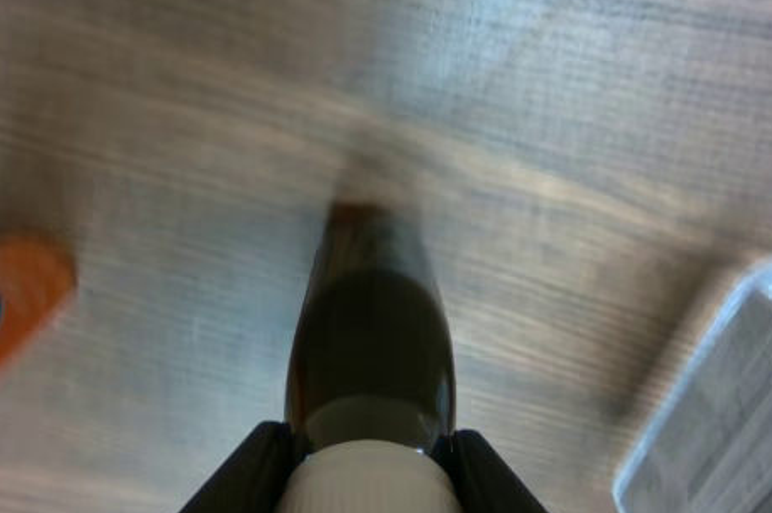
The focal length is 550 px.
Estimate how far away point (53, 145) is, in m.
0.154
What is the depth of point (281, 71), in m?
0.146
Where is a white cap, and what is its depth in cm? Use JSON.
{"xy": [369, 508], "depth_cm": 6.7}
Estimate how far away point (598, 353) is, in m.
0.183
